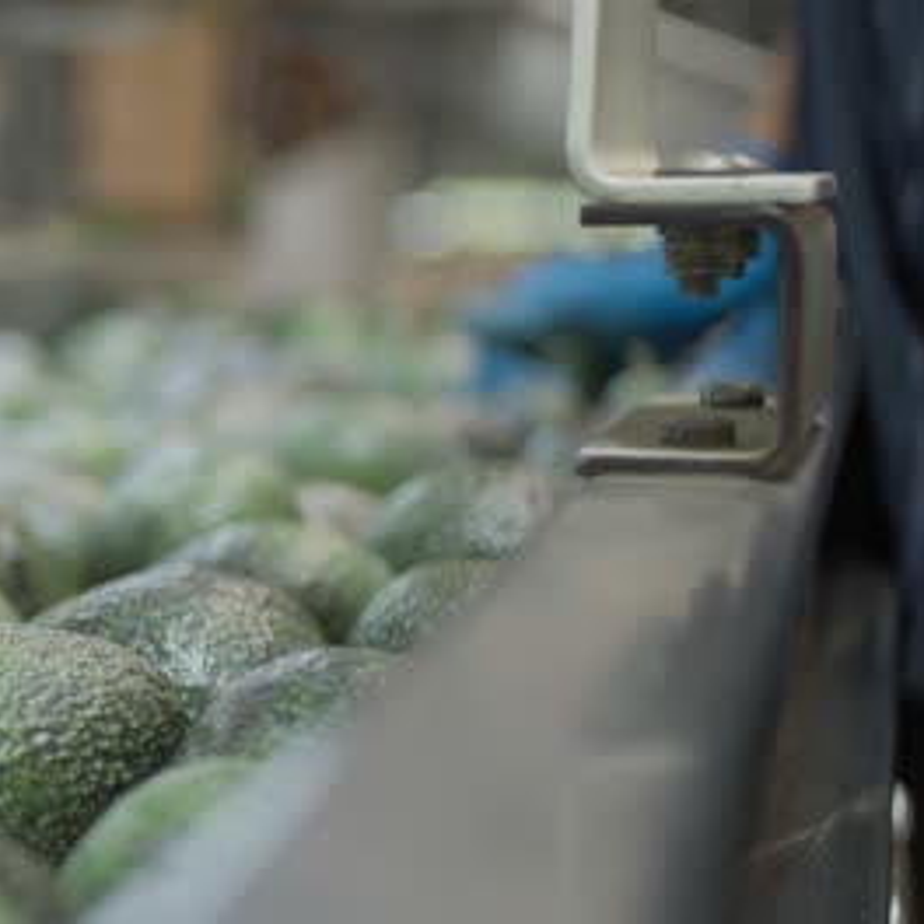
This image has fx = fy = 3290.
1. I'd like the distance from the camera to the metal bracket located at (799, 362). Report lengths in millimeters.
814 mm from the camera.
